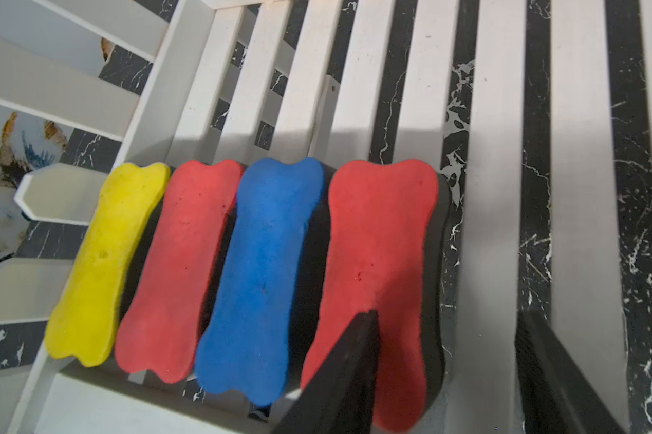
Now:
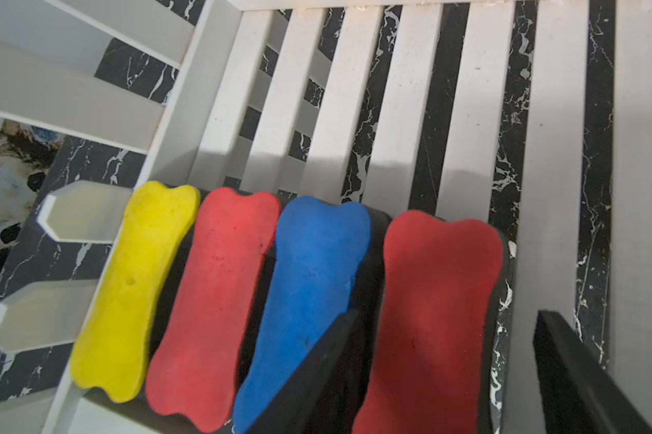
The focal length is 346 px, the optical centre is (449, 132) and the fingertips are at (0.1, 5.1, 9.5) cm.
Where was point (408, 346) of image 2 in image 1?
[354, 279]
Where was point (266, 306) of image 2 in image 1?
[227, 259]
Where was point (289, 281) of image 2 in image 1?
[248, 234]
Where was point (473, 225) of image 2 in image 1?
[411, 163]
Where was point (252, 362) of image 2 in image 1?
[213, 313]
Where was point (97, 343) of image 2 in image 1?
[71, 314]
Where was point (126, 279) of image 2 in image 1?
[99, 252]
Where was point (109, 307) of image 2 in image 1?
[83, 280]
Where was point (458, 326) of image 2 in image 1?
[400, 254]
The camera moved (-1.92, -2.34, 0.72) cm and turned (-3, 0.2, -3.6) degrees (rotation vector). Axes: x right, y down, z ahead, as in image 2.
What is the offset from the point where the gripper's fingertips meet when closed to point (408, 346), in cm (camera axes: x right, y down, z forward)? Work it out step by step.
Same point in image 1: (354, 279)
Lens distortion: small
Corrected for the turn = (354, 279) rotated by (3, -0.2, 3.6) degrees = (346, 252)
Shift in y = 252 − 346 = -94 px
Pixels from centre = 252 − 132 = 120 px
Depth = (focal length × move down − pixels from centre × move ahead) ÷ shift = (346 × (-2.34) − 120 × 0.72) ÷ (-94) = (-809.64 − 86.4) ÷ (-94) = -896.04 ÷ (-94) = 9.5 cm
Right of the camera ≈ -1.1 cm
Down from the camera ≈ 5.5 cm
Offset = (right, down, depth) − fingertips = (-1.1, 5.5, 9.5) − (0.1, 5.1, 9.5) = (-1.2, 0.4, 0.0) cm
Between the fingers? yes
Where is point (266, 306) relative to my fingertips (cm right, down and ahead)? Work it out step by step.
Same point in image 1: (227, 259)
Lens distortion: small
Corrected for the turn = (227, 259) rotated by (3, -0.2, 3.6) degrees = (222, 225)
Shift in y = 225 − 306 = -81 px
Pixels from centre = 225 − 132 = 93 px
Depth = (focal length × move down − pixels from centre × move ahead) ÷ shift = (346 × (-2.34) − 93 × 0.72) ÷ (-81) = (-809.64 − 66.96) ÷ (-81) = -876.6 ÷ (-81) = 10.8 cm
Right of the camera ≈ -5.7 cm
Down from the camera ≈ 5.1 cm
Offset = (right, down, depth) − fingertips = (-5.7, 5.1, 10.8) − (0.1, 5.1, 9.5) = (-5.8, 0.0, 1.3) cm
Between the fingers? no
